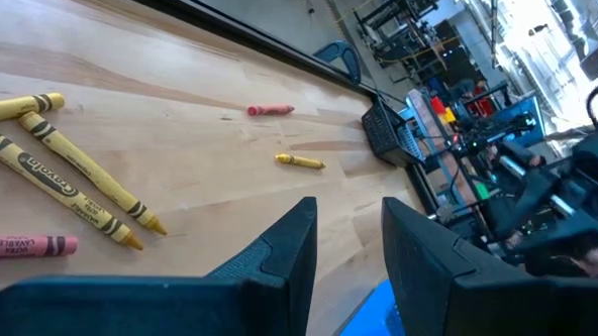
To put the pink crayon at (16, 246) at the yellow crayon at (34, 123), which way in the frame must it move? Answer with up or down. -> up
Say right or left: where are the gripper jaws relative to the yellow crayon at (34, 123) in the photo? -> right
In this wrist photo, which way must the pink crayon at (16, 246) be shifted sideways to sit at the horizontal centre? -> right
